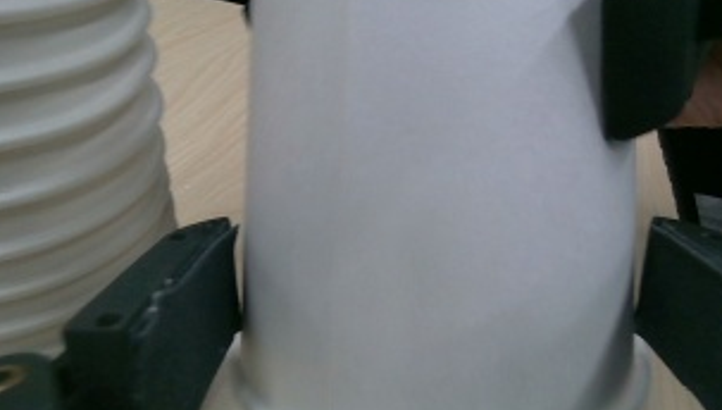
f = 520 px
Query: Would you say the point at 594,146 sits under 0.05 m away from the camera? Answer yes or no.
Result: no
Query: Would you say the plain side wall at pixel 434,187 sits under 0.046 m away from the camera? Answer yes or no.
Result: no
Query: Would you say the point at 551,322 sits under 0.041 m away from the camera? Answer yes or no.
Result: no
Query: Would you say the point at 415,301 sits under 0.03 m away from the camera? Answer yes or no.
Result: no
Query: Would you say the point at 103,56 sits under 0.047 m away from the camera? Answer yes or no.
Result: no
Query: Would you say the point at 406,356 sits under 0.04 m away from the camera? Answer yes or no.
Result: no
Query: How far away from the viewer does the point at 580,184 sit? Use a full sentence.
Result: The point at 580,184 has a depth from the camera of 0.073 m.
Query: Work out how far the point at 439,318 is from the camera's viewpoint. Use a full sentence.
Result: The z-distance from the camera to the point at 439,318 is 0.074 m.
